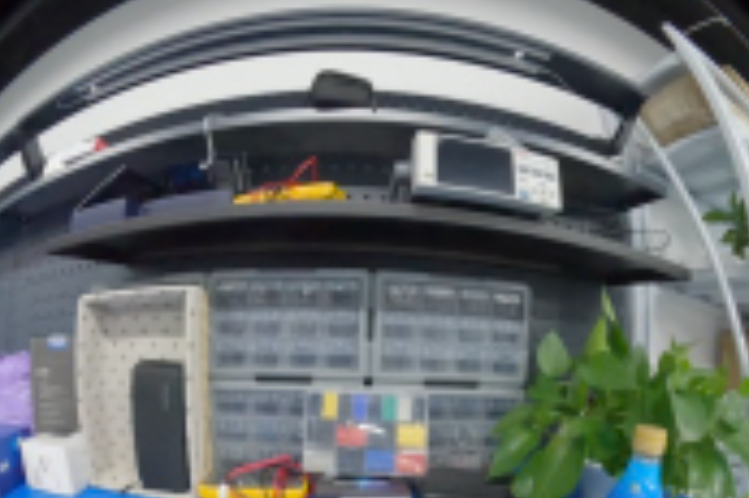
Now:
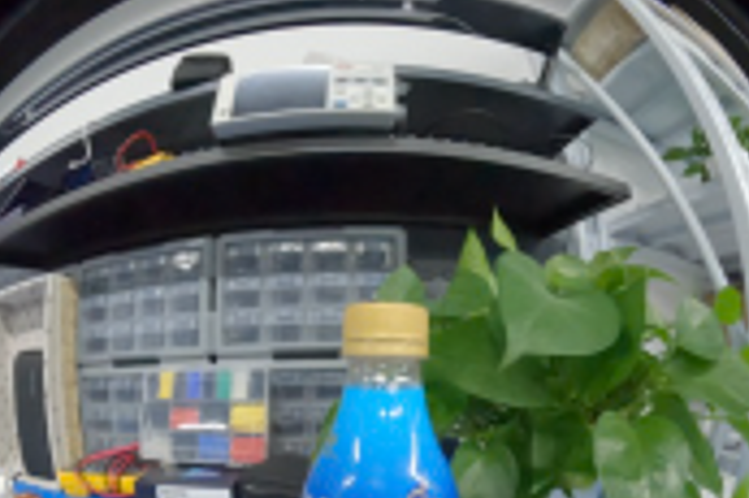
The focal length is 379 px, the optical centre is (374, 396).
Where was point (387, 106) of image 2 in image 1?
[555, 202]
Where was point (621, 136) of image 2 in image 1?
[672, 194]
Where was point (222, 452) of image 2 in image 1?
[388, 465]
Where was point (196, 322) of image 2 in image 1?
[355, 349]
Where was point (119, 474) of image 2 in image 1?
[279, 486]
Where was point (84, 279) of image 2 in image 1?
[215, 290]
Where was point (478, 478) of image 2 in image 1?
hidden
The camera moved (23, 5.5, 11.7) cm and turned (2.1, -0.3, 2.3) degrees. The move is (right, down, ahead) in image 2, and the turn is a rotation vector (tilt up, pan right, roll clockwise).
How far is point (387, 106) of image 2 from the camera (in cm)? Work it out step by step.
Match in image 1: (555, 202)
Lens distortion: too large to triangulate
Depth by eye ≈ 32.2 cm
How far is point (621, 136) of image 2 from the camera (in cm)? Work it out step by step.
Match in image 1: (672, 194)
Lens distortion: too large to triangulate
Depth by eye ≈ 68.3 cm
